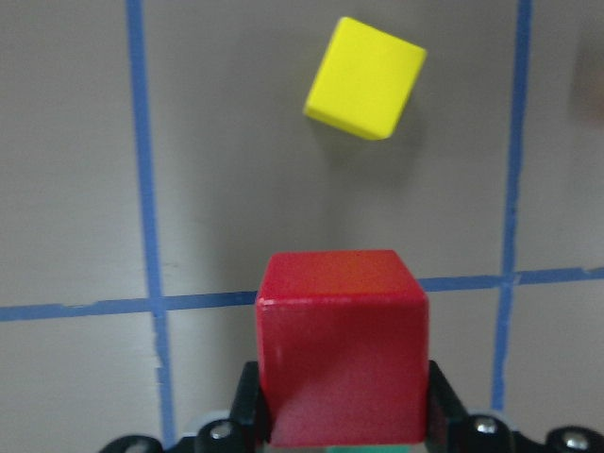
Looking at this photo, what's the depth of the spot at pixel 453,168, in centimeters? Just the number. 29.3
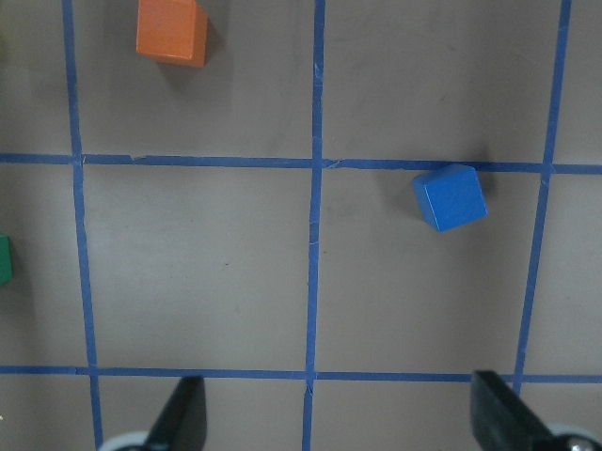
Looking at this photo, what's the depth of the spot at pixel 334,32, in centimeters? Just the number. 42.4
